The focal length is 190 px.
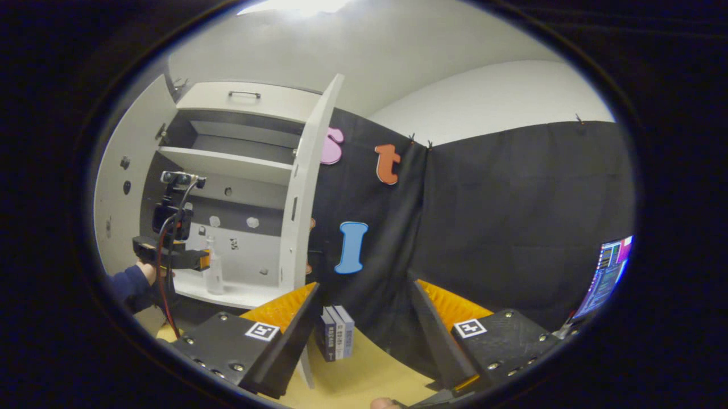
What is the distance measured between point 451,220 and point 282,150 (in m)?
0.906

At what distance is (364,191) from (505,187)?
0.723 meters

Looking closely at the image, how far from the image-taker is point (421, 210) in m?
1.056

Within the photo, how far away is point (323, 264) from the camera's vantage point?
84.5 centimetres

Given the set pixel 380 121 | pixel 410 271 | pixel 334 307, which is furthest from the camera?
pixel 380 121

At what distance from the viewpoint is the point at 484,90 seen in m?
0.886

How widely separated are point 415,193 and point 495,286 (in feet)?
2.406

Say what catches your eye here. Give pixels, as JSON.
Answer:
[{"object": "bottle", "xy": [212, 272]}, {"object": "yellow bench", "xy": [364, 375]}, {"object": "lit screen", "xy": [606, 275]}, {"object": "dark sleeve", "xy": [128, 287]}]

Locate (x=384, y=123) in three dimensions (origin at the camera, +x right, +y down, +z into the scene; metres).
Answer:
(0.238, -1.091, 1.848)

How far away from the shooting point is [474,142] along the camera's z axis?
2.744ft

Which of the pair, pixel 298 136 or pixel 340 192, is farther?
pixel 340 192

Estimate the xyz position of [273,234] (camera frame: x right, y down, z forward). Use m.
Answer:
(-0.368, 0.121, 0.667)

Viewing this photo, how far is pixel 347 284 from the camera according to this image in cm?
90.0

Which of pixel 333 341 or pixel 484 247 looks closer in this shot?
pixel 333 341

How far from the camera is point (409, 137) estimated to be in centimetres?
112.6

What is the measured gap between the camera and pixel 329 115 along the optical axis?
0.245 metres

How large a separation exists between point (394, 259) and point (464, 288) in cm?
44.4

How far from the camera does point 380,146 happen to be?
0.999 meters
